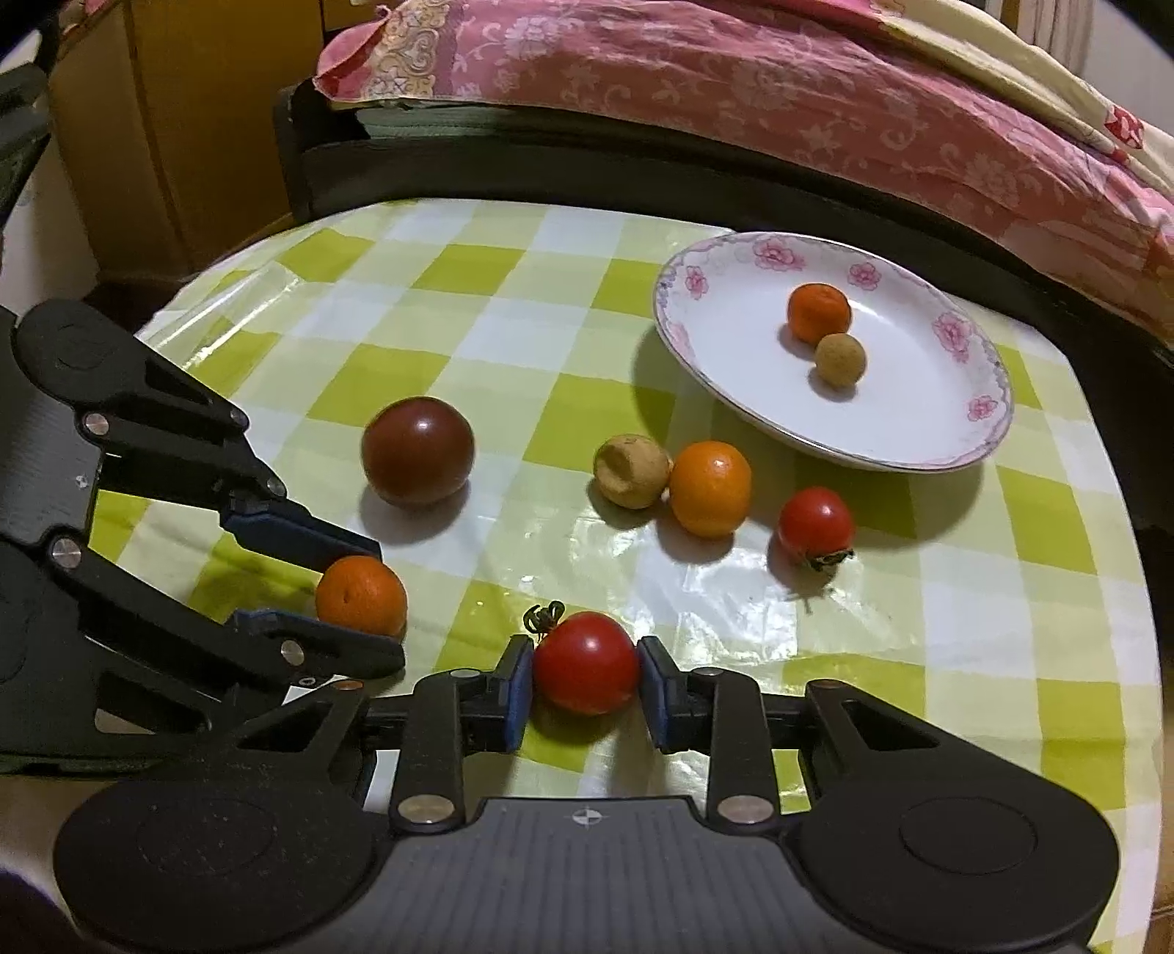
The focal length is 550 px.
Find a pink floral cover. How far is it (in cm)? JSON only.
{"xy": [734, 81], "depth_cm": 25.3}
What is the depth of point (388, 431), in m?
0.179
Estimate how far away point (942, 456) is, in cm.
19.1
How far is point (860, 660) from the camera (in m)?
0.166
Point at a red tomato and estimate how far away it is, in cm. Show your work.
Pixel: (585, 663)
Opposite edges: (586, 610), (586, 715)
Size in pixels = 715 - 610 = 105 px
Actual size: about 2.8 cm
Distance from the camera = focal length * actual size / size in pixels = 550 * 2.8 / 105 = 14.7 cm
